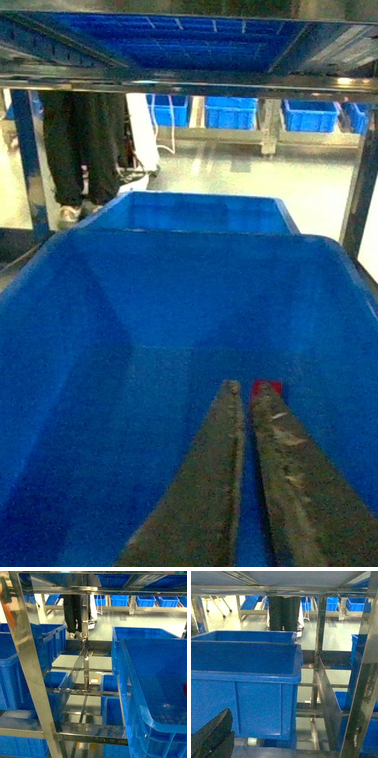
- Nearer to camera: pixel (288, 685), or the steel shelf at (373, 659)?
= steel shelf at (373, 659)
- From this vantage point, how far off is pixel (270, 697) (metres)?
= 0.405
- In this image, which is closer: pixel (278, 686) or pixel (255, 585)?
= pixel (278, 686)
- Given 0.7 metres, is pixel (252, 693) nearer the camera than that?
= yes
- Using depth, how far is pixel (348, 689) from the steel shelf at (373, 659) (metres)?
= 0.098
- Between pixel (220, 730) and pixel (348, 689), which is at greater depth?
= pixel (348, 689)
